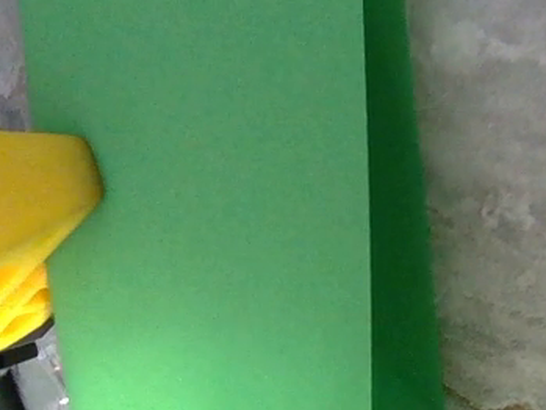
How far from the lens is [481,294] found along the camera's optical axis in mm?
80

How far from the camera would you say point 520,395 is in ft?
0.26

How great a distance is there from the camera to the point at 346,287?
3.17 inches

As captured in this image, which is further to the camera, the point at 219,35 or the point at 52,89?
the point at 52,89

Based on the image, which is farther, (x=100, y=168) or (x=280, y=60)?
(x=100, y=168)

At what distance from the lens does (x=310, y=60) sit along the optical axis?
8.0 centimetres

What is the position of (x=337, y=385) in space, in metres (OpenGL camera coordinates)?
(0.009, -0.026, -0.085)

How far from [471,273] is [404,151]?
0.02 metres

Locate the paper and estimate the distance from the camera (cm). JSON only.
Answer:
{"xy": [197, 176], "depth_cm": 10.4}

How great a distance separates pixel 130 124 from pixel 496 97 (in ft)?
0.24

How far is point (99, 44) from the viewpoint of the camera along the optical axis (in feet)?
0.41

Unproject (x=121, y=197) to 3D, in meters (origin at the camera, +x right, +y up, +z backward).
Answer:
(-0.031, 0.001, -0.129)

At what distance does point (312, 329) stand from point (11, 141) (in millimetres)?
77

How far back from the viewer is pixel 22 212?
4.96 inches

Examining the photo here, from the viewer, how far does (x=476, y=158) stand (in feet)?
0.25

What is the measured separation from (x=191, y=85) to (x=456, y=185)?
0.151 feet

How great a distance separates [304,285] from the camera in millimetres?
88
